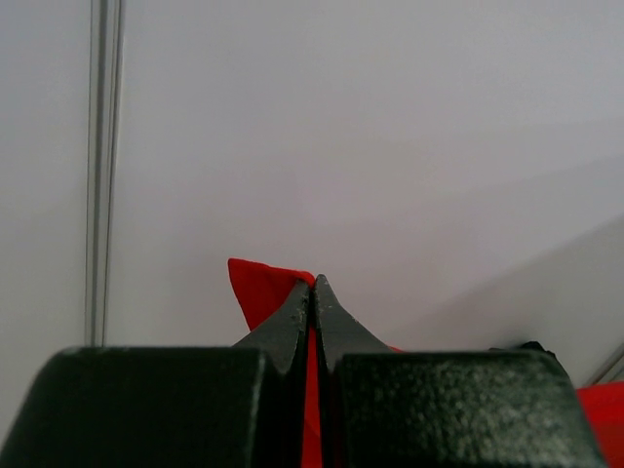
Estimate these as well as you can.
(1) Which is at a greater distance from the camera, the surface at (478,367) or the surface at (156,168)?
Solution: The surface at (156,168).
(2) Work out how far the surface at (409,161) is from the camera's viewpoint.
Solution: 65.6 cm.
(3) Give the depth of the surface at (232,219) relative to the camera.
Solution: 69.4 cm.
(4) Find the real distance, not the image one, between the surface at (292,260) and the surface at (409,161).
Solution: 28.6 cm.
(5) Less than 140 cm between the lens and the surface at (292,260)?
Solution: Yes.
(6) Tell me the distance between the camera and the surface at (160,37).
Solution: 53.8 cm.
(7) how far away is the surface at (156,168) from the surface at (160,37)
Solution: 20.2 cm.
